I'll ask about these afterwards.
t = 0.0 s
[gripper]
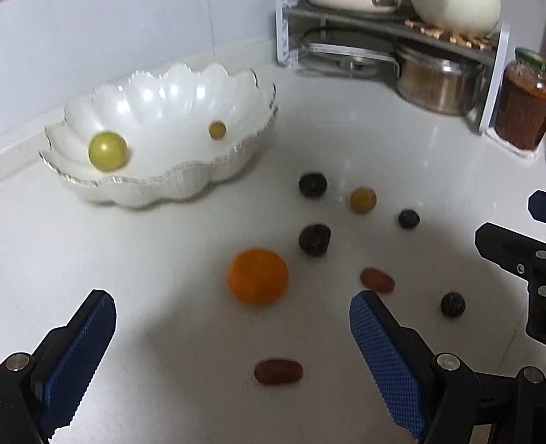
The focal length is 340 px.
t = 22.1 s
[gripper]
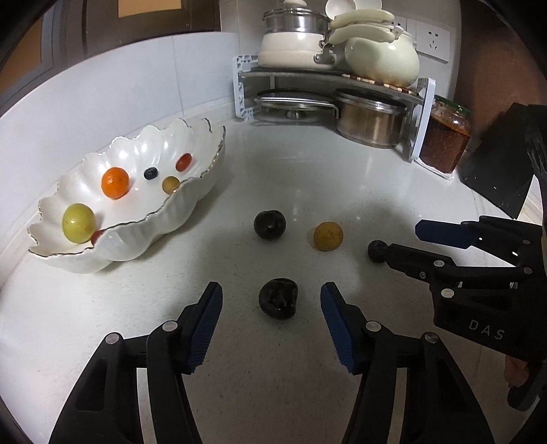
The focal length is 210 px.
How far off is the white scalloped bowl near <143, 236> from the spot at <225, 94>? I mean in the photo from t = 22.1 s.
461 mm
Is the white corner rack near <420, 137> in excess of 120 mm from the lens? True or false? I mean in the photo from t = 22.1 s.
true
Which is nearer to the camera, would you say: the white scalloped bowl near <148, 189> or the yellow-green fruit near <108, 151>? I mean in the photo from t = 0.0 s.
the white scalloped bowl
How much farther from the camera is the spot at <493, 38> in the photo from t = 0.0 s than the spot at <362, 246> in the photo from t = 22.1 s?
220 mm
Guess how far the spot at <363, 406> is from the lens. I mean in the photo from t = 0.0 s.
198 mm
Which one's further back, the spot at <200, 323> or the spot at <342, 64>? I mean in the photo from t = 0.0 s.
the spot at <342, 64>
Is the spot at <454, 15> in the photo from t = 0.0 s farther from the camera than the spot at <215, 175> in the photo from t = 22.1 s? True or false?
true
